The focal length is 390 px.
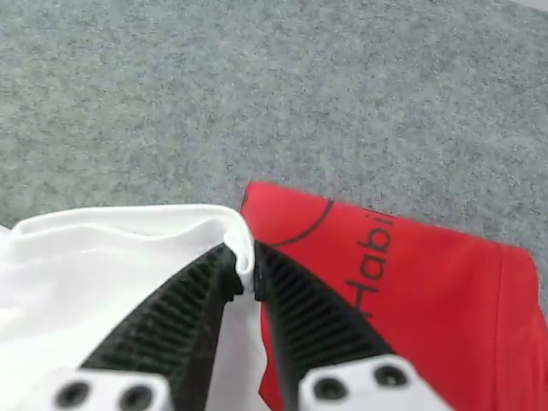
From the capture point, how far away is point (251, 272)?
0.127 m

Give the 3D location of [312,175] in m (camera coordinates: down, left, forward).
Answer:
(-0.015, -0.026, 0.236)

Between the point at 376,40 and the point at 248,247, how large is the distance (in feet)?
0.720

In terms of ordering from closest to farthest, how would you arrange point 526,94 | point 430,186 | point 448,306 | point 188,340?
1. point 188,340
2. point 448,306
3. point 430,186
4. point 526,94

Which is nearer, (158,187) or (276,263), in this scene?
(276,263)

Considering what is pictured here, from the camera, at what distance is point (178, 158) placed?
0.746 feet

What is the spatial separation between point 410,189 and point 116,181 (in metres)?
0.174

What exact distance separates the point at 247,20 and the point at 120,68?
95mm

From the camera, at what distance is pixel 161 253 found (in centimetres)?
16.3

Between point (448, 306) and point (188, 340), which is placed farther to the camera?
point (448, 306)

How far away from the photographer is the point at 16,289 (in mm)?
157

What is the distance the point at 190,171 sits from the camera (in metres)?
0.225

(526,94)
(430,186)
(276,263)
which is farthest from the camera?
(526,94)

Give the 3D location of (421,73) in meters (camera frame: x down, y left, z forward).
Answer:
(-0.091, -0.109, 0.281)

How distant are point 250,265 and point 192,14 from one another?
212 millimetres

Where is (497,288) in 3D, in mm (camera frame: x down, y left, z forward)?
(46, -118, 201)

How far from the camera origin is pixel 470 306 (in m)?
0.197

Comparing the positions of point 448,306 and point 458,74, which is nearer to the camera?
point 448,306

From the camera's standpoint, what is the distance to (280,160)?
0.237 m

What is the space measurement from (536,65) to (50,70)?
1.135 feet

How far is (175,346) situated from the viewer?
0.089 metres

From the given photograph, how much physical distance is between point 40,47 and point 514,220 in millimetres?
314

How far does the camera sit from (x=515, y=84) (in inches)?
11.41
